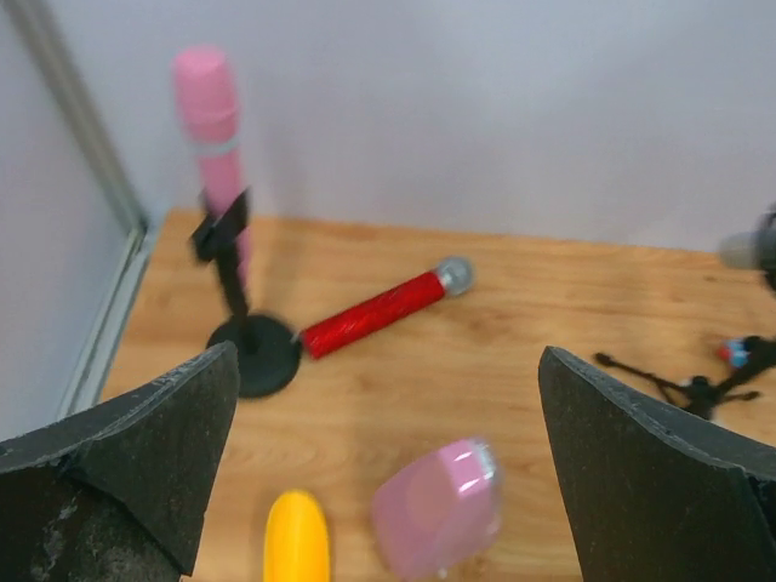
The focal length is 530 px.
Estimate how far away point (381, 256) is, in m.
0.71
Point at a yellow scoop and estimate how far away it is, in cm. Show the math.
Pixel: (296, 554)
Opposite edges: (266, 535), (327, 535)
Size in pixels = 327 − 266 = 61 px
Actual size ≈ 5.4 cm
Depth = focal length × actual size / size in pixels = 530 × 5.4 / 61 = 46.9 cm
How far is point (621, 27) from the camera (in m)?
0.50
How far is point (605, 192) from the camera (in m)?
0.67
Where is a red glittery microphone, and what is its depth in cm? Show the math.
Pixel: (443, 281)
Opposite edges: (306, 349), (471, 267)
Size in pixels = √((471 − 306)² + (349 − 267)²) = 184 px
Actual size ≈ 22.5 cm
Depth = focal length × actual size / size in pixels = 530 × 22.5 / 184 = 64.8 cm
